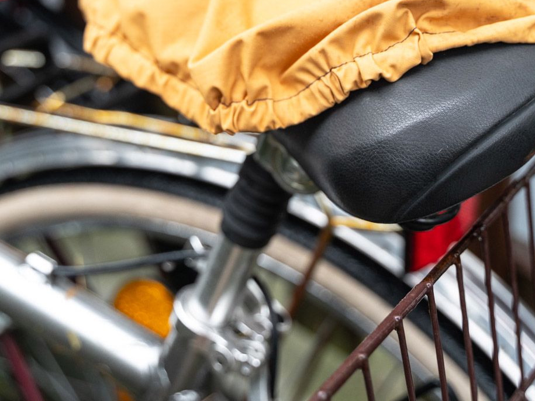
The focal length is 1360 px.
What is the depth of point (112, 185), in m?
0.934
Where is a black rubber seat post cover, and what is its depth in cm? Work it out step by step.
Location: (253, 207)
Endpoints: (247, 247), (260, 164)
Apparent span = √((260 − 247)² + (247 − 164)²) = 84 px
Physical span ≈ 4.5 cm
Distance from the camera = focal length × physical span ÷ apparent span = 1360 × 4.5 ÷ 84 = 72.9 cm
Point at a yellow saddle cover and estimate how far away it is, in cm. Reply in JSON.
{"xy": [296, 24], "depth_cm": 61.7}
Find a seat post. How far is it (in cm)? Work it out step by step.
Location: (224, 275)
Endpoints: (172, 390), (269, 174)
Apparent span = √((269 − 172)² + (390 − 174)²) = 237 px
Physical span ≈ 13.0 cm
Distance from the camera = focal length × physical span ÷ apparent span = 1360 × 13.0 ÷ 237 = 74.6 cm
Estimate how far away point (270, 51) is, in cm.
62.0
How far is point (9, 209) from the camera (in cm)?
97.7
